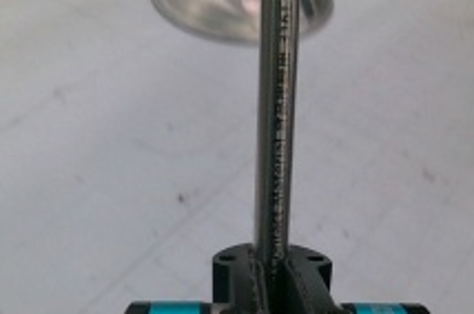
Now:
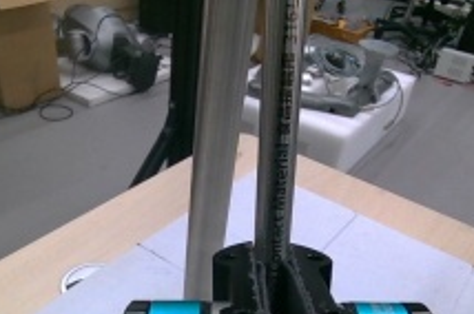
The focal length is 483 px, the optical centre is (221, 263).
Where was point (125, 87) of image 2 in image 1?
out of view
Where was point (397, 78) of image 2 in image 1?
out of view
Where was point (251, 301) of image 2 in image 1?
on the gripper
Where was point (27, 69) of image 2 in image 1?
out of view
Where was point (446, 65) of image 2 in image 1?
out of view
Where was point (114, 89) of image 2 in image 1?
out of view
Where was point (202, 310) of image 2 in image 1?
on the gripper
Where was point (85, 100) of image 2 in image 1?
out of view
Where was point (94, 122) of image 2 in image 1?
out of view
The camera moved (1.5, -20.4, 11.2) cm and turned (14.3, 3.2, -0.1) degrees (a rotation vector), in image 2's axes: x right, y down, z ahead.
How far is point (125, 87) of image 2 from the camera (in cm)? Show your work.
In image 1: out of view, so can't triangulate
Depth: about 226.9 cm
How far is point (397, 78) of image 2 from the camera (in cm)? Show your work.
In image 1: out of view, so can't triangulate
Depth: about 218.2 cm
